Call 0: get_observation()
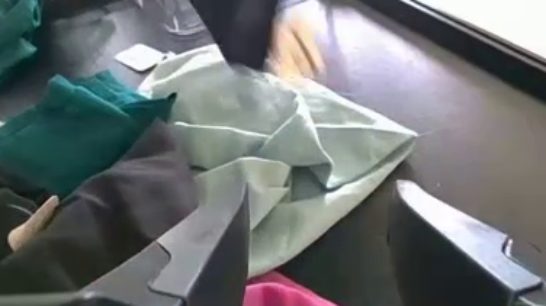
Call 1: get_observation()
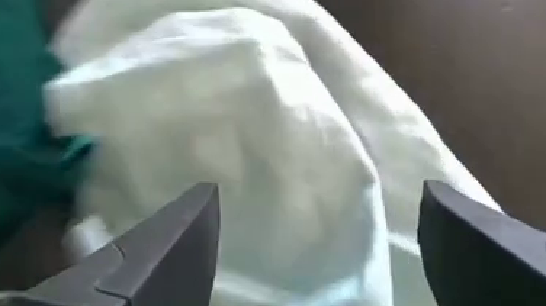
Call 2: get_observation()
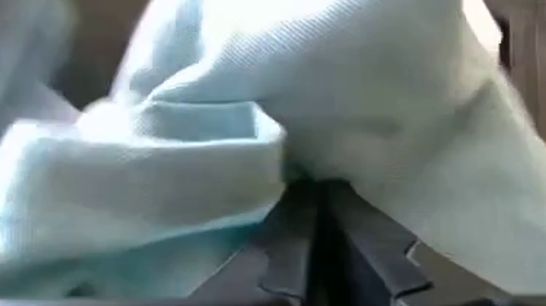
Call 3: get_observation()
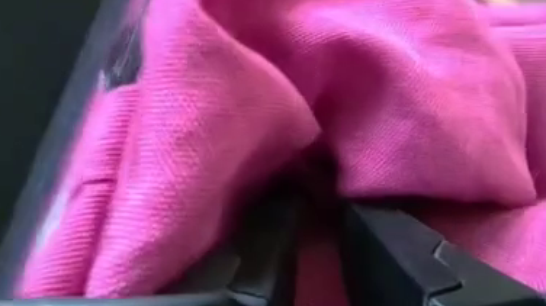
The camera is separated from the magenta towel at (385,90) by 3.4 inches.
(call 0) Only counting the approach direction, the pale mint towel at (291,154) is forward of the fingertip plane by 7.9 inches.
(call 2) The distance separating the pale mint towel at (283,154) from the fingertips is 0.8 inches.
